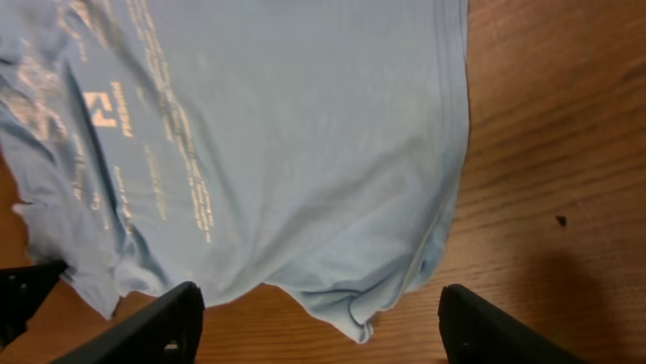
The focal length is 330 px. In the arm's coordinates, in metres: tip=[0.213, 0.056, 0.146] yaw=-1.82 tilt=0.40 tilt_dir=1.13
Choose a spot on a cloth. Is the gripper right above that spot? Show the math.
Cloth: pixel (234, 131)
Going straight down, the gripper lands at: (408, 159)
Error right in the image ≈ -0.149 m
Error up in the image ≈ 0.006 m
Image right, in the arm's axes = (cos(yaw), sin(yaw)) = (cos(-1.82), sin(-1.82)) = (-0.247, -0.969)
Image up, in the arm's axes = (-sin(yaw), cos(yaw)) = (0.969, -0.247)
Move = error right × image right + error up × image up = -0.149 × (-0.247, -0.969) + 0.006 × (0.969, -0.247) = (0.043, 0.143) m
New position = tip + move = (0.213, 0.056) + (0.043, 0.143) = (0.256, 0.199) m
Length of the move = √(0.043² + 0.143²) = 0.149 m
Lined up (within 0.02 m)? 0.149 ≥ 0.02, so no
